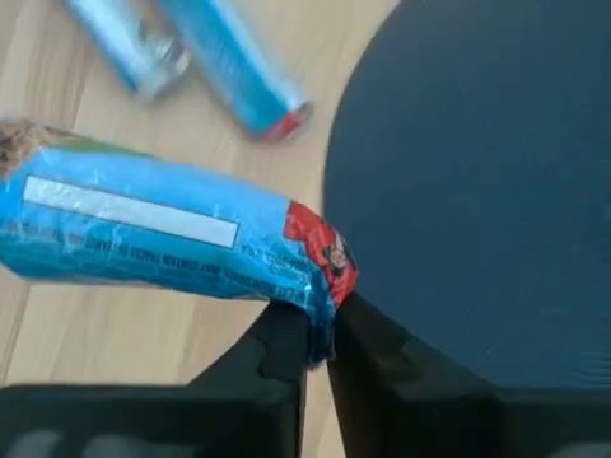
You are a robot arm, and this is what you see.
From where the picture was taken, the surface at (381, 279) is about 259 millimeters away.
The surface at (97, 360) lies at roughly 232 millimeters from the camera.
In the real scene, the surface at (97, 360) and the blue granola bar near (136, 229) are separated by 189 millimeters, point to point.
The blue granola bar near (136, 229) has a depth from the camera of 84 millimeters.
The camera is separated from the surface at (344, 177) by 254 millimeters.
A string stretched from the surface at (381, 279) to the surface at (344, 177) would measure 67 millimeters.
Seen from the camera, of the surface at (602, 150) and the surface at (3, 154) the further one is the surface at (602, 150).
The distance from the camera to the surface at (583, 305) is 283 millimeters.
